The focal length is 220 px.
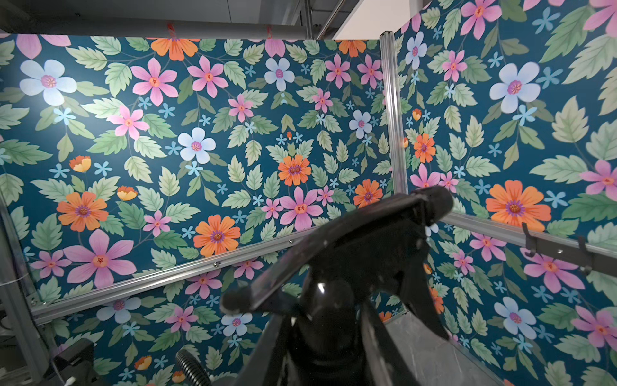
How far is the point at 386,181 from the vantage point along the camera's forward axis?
0.797m

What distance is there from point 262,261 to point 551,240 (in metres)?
0.673

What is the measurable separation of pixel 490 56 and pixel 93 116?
0.889 m

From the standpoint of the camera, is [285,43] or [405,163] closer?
[285,43]

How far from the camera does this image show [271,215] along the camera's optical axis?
65.7 centimetres

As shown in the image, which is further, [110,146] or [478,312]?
[478,312]

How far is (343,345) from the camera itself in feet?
0.249

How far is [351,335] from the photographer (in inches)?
3.04

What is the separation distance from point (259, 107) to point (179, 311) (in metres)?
0.578

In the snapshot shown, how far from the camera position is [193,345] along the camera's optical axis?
61.9 cm

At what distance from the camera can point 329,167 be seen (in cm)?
71.2

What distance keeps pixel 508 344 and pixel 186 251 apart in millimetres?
869

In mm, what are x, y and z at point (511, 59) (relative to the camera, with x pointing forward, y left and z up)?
(432, -385, 239)

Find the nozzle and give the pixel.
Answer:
[351,267]

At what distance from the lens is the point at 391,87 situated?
0.740 meters

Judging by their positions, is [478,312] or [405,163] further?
[405,163]

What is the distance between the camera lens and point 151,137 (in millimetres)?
534

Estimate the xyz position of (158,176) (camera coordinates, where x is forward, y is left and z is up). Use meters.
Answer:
(0.547, 0.405, 0.028)
